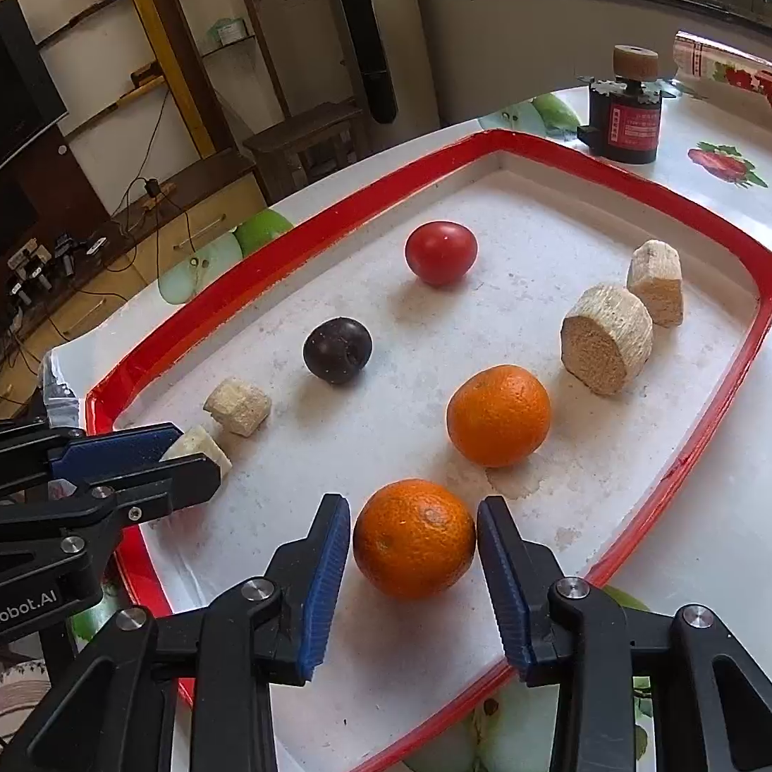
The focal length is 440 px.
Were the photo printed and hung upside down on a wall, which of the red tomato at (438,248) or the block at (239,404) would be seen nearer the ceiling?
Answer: the block
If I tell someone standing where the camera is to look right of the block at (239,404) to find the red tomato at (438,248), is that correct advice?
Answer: yes
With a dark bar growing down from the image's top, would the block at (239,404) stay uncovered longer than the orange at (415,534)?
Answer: no
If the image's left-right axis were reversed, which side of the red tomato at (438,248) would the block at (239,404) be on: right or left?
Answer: right
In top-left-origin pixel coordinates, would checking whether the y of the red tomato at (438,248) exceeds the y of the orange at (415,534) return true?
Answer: no
